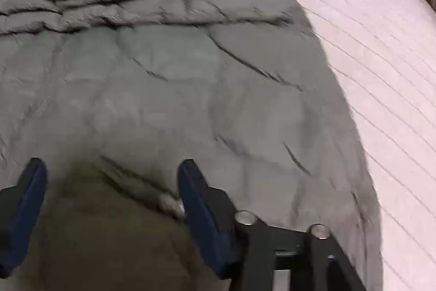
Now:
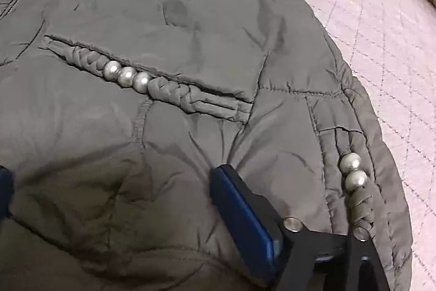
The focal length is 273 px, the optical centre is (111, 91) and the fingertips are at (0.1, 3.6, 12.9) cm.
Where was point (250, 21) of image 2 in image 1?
[294, 135]
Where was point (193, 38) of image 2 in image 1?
[243, 168]
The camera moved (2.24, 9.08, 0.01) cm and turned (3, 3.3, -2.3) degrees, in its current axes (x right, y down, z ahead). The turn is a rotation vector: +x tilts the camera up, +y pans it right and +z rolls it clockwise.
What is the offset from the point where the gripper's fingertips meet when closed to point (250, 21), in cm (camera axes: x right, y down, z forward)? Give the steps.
In image 1: (294, 135)
Lens distortion: too large to triangulate
Depth ≈ 15.8 cm
Right of the camera ≈ 9.1 cm
Down from the camera ≈ -4.6 cm
Offset = (right, down, depth) - fingertips = (9.1, -4.6, 15.8) - (0.1, 3.6, 12.9) = (9.0, -8.2, 2.9) cm
If I closed now, would that point be between the fingertips? no
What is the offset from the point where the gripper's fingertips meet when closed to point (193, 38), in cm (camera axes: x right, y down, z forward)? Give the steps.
In image 1: (243, 168)
Lens distortion: too large to triangulate
Depth ≈ 15.4 cm
Right of the camera ≈ 4.9 cm
Down from the camera ≈ -3.1 cm
Offset = (right, down, depth) - fingertips = (4.9, -3.1, 15.4) - (0.1, 3.6, 12.9) = (4.8, -6.7, 2.5) cm
If I closed now, would that point be between the fingertips? no
